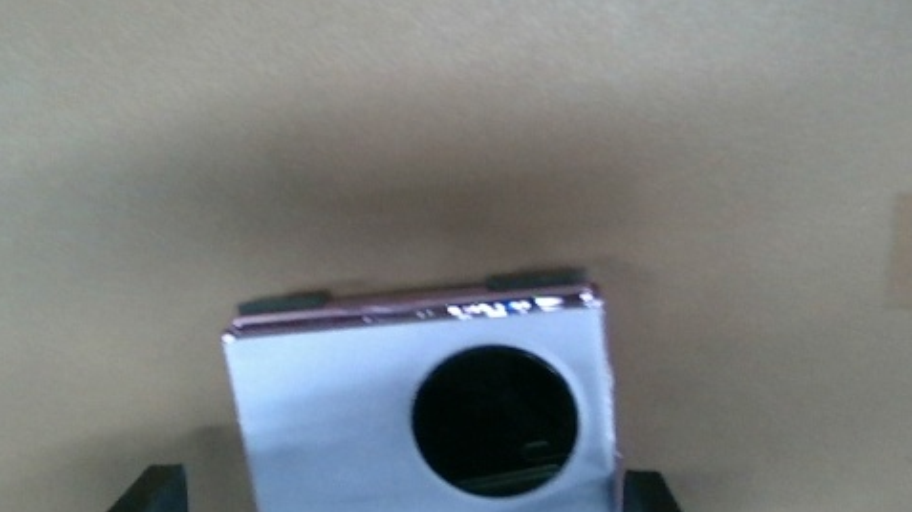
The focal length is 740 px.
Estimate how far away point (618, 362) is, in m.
0.16
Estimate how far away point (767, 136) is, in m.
0.14
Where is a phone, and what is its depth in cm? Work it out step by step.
Location: (431, 432)
Endpoints: (256, 498), (618, 466)
Span in pixels = √((618 − 256)² + (498 − 466)²) = 363 px
Actual span ≈ 7.3 cm
Depth = focal length × actual span ÷ span in pixels = 740 × 7.3 ÷ 363 = 14.9 cm
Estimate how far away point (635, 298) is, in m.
0.15
